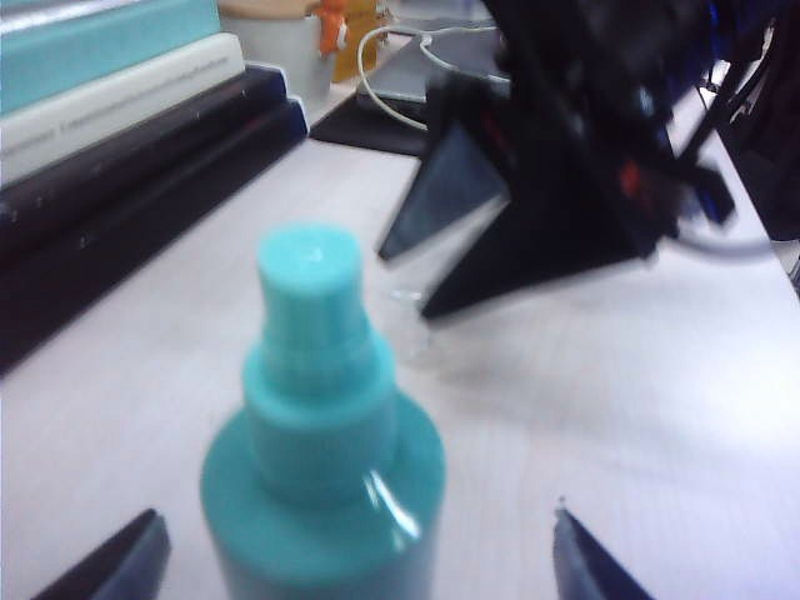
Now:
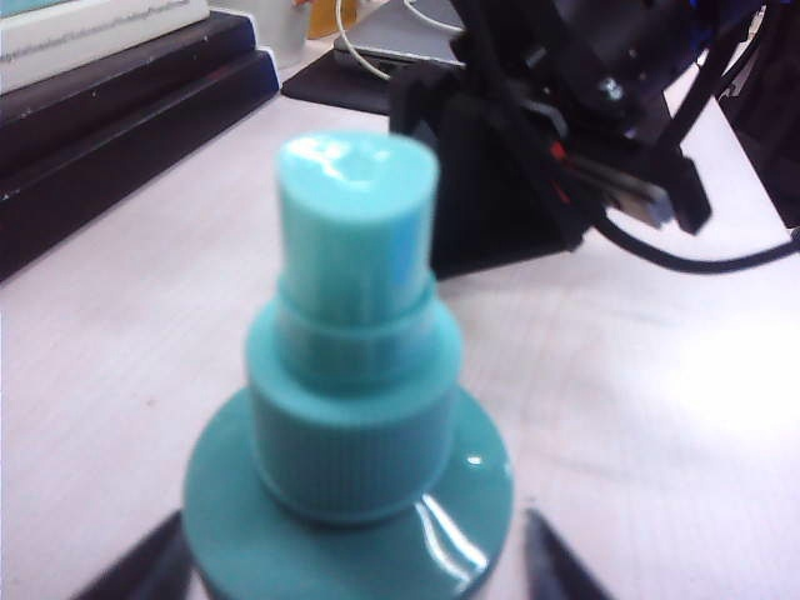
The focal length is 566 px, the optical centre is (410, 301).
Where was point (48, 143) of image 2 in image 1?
[113, 193]
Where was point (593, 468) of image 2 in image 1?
[594, 469]
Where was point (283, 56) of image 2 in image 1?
[310, 102]
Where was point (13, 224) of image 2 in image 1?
[87, 265]
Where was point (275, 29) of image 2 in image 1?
[303, 77]
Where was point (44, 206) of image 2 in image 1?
[112, 249]
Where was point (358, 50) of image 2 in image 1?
[378, 94]
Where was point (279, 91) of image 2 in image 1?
[308, 135]
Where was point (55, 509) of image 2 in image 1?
[140, 506]
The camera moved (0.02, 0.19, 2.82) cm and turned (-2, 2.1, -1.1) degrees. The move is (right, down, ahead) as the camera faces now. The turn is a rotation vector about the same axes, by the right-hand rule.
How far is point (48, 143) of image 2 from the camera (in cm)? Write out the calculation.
In image 1: (113, 193)
Lens distortion: small
With the camera's turn undone = (113, 193) rotated by (2, -2.1, 1.1) degrees = (86, 164)
Shift in x = 86 - 48 = 38 px
Pixels from centre = 86 - 410 = -324 px
Depth = (focal length * move right - pixels from centre * move ahead) / shift = (566 * 0.02 - (-324) * 2.82) / 38 = (11.32 - (-913.68)) / 38 = 925 / 38 = 24.3 cm
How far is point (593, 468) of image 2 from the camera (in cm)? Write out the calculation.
In image 1: (594, 469)
Lens distortion: small
With the camera's turn undone = (594, 469) rotated by (2, -2.1, 1.1) degrees = (567, 449)
Shift in x = 567 - 593 = -26 px
Pixels from centre = 567 - 410 = 157 px
Depth = (focal length * move right - pixels from centre * move ahead) / shift = (566 * 0.02 - 157 * 2.82) / (-26) = (11.32 - 442.74) / (-26) = -431.42 / (-26) = 16.6 cm
